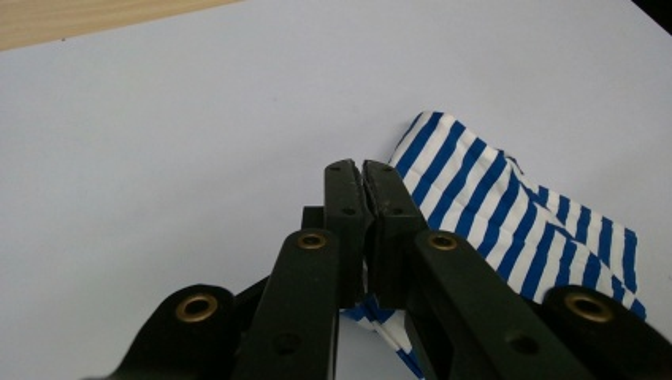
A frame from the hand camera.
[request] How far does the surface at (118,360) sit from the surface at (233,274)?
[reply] The actual distance between the surface at (233,274) and the surface at (118,360) is close to 71 mm.
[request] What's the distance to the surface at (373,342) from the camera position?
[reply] From the viewpoint of this photo, the surface at (373,342) is 201 mm away.
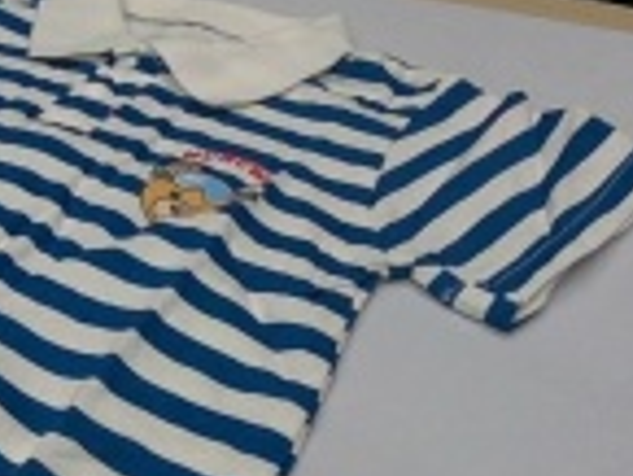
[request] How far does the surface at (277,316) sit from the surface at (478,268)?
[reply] The actual distance between the surface at (478,268) and the surface at (277,316) is close to 62 mm.
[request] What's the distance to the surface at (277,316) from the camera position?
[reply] From the viewpoint of this photo, the surface at (277,316) is 257 mm away.
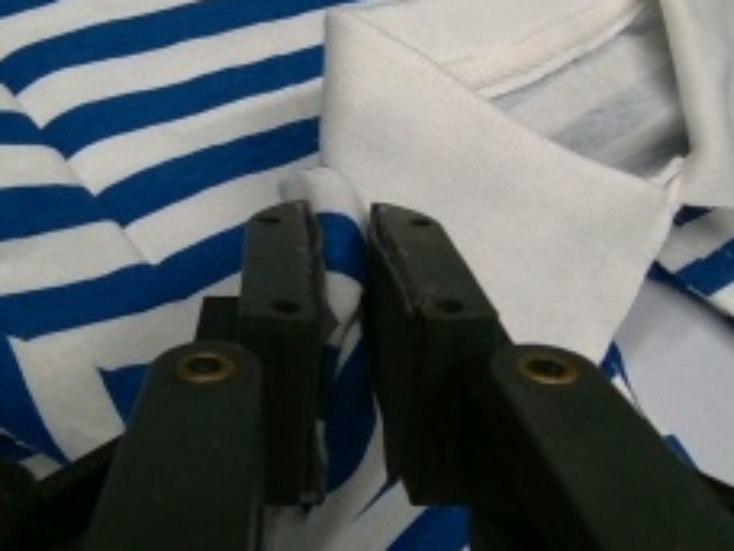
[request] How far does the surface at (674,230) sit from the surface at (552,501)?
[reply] The actual distance between the surface at (552,501) and the surface at (674,230) is close to 148 mm.
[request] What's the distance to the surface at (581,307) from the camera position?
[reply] From the viewpoint of this photo, the surface at (581,307) is 136 mm away.
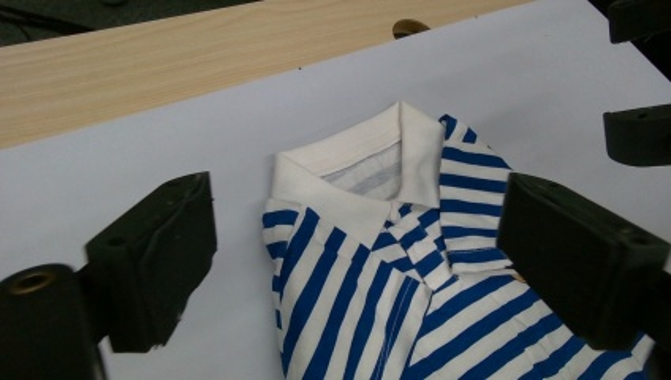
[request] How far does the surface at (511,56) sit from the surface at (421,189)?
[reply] The actual distance between the surface at (421,189) and the surface at (511,56) is close to 198 mm.
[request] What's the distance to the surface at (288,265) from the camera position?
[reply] From the viewpoint of this photo, the surface at (288,265) is 181 mm away.
